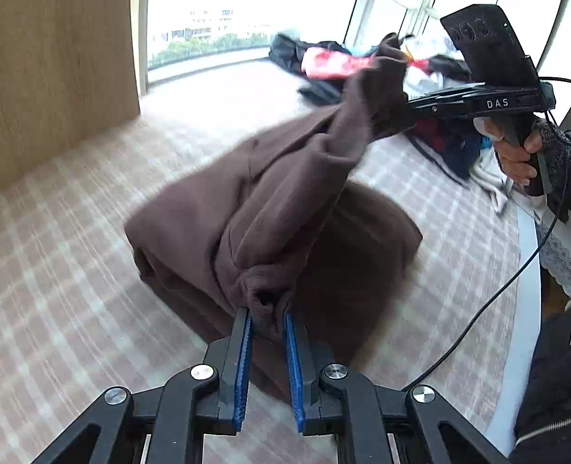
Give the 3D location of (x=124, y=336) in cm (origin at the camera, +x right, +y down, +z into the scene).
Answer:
(-12.7, 8.3, 19.2)

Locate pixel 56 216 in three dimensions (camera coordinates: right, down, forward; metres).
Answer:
(-0.252, -0.020, 0.243)

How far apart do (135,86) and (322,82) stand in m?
0.36

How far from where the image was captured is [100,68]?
30.1 cm

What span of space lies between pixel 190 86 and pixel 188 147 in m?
0.22

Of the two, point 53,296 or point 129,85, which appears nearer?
point 53,296

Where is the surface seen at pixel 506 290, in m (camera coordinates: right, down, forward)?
(0.312, 0.078, 0.309)

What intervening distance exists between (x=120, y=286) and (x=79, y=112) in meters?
0.29

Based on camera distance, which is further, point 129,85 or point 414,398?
point 129,85

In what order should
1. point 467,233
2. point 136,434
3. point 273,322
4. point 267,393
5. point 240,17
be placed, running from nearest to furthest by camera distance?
point 136,434
point 273,322
point 267,393
point 467,233
point 240,17

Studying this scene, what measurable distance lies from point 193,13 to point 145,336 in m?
0.63

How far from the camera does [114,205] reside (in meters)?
0.27

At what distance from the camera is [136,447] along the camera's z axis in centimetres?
5.8

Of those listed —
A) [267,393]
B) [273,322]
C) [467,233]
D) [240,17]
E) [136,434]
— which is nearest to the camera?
[136,434]

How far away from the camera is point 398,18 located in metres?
1.19

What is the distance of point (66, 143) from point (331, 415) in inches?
17.85

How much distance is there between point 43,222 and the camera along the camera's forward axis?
9.20 inches

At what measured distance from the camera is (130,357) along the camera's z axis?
7.18 inches

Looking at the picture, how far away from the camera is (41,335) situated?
16.5 cm

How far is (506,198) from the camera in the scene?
437 millimetres

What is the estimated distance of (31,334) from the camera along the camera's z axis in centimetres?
16.2

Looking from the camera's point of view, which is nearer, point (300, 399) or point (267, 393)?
point (300, 399)

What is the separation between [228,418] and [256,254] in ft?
0.26
